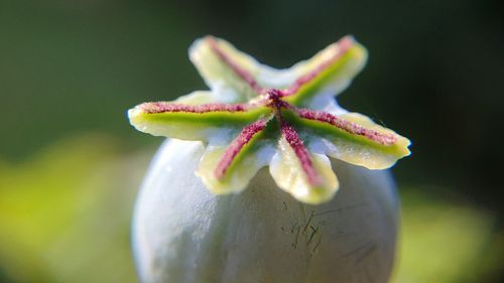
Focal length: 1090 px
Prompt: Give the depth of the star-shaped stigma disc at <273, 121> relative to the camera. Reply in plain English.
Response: Roughly 0.060 m from the viewpoint.

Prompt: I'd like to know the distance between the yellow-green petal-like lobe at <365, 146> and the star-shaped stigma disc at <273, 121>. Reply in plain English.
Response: approx 0.005 m

